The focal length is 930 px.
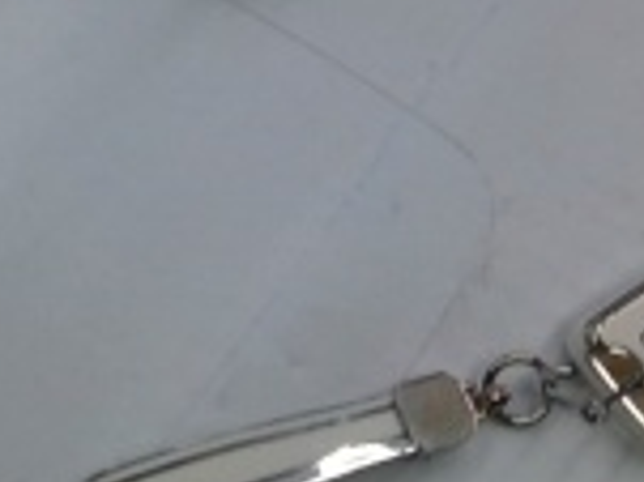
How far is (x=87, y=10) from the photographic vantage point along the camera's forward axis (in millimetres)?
270

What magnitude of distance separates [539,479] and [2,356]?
5.14 inches

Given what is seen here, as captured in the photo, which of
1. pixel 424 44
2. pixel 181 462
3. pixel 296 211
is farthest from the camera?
pixel 424 44

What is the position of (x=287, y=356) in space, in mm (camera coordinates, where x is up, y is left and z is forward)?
(-28, 9, 235)

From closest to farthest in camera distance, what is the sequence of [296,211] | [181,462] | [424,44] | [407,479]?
[181,462] < [407,479] < [296,211] < [424,44]

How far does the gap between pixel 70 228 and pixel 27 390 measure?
1.75 inches

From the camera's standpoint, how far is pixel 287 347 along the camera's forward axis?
236 mm

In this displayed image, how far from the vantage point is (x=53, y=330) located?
22.6 centimetres

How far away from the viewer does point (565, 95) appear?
285 mm

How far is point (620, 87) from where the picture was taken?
290mm

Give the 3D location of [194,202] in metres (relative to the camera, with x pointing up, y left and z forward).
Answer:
(0.010, 0.035, 0.248)

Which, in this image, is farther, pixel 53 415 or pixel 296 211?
pixel 296 211

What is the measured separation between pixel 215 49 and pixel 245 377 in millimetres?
100

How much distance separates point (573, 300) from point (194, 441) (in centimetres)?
10.5

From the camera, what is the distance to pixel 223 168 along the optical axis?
255 mm

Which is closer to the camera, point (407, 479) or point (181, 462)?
point (181, 462)

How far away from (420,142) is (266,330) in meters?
0.073

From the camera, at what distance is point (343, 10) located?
0.286 m

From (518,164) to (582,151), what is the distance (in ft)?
0.064

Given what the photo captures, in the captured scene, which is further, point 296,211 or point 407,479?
point 296,211

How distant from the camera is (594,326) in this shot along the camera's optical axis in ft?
0.775

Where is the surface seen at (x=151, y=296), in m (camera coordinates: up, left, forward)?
(-0.014, 0.044, 0.235)

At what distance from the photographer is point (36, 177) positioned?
24.3 cm
